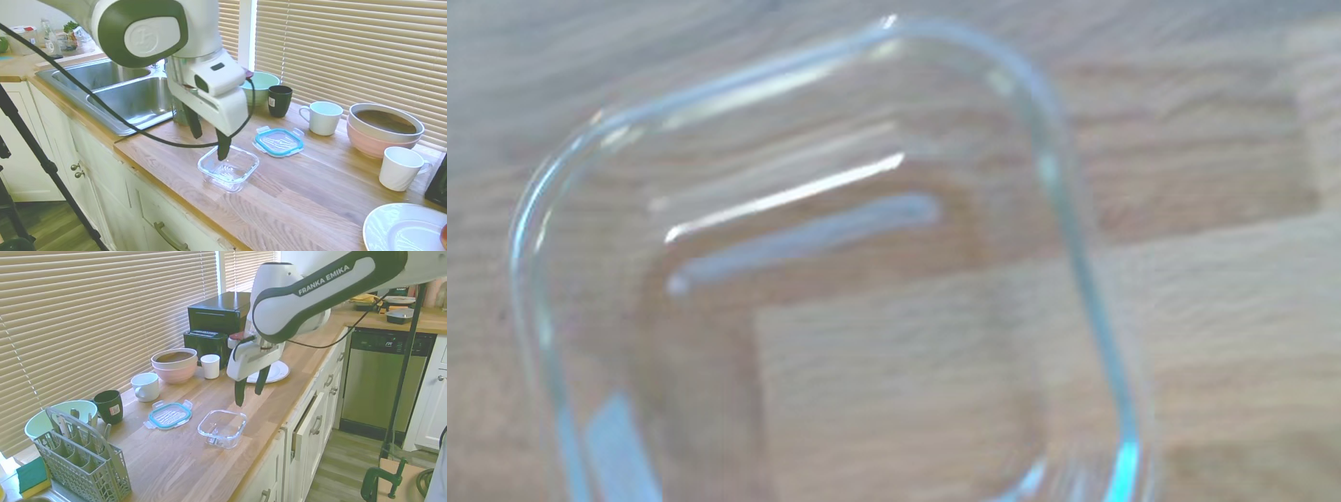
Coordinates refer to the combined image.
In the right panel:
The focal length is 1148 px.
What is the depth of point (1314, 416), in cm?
28.9
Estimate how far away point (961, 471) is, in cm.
29.2
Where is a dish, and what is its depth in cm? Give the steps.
Position in the image: (830, 369)
Endpoints: (554, 440), (1096, 285)
Apparent span = √((1096 - 554)² + (440 - 285)²) = 564 px
True span ≈ 14.7 cm
Depth = focal length · true span / apparent span = 1148 · 14.7 / 564 = 29.9 cm
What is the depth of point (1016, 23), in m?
0.317
